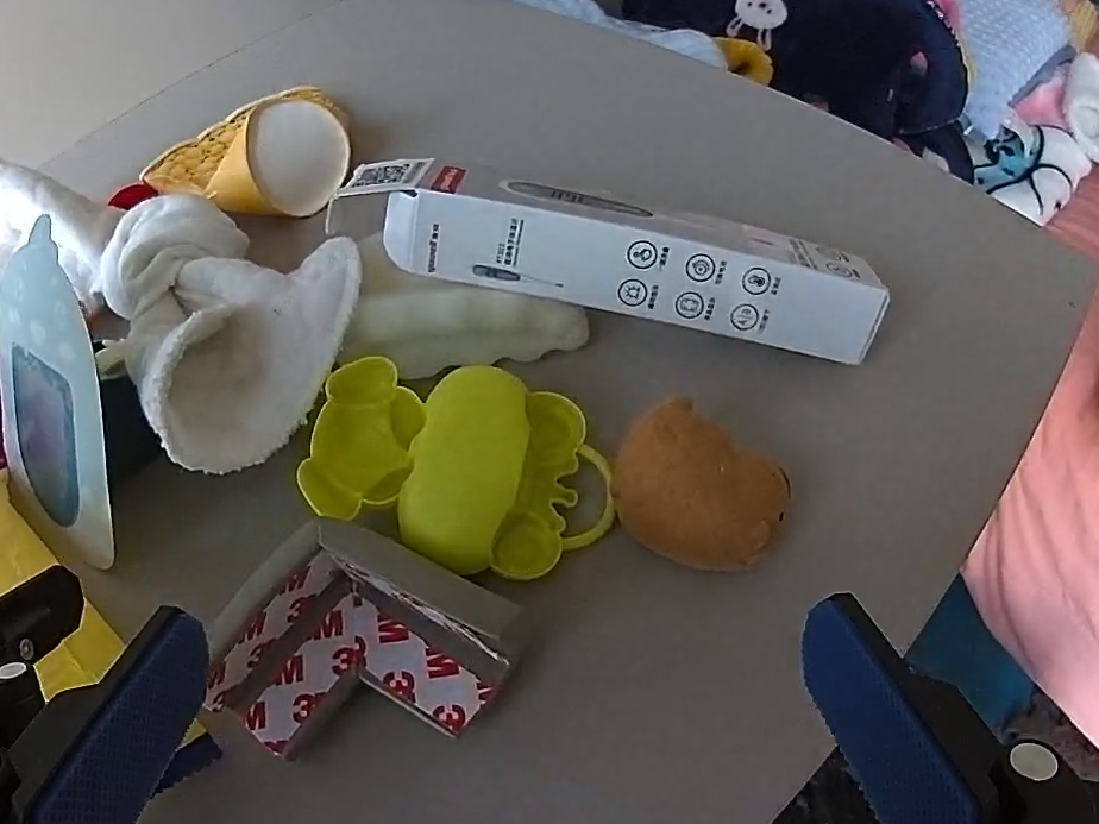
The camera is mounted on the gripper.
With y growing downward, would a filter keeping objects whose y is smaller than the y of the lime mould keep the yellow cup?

yes

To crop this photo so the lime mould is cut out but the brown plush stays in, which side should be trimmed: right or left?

left

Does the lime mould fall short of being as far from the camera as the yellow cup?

yes

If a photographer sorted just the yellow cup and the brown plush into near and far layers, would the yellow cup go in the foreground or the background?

the background

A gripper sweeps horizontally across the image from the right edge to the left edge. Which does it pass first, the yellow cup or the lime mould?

the lime mould

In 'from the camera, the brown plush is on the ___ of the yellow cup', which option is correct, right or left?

right

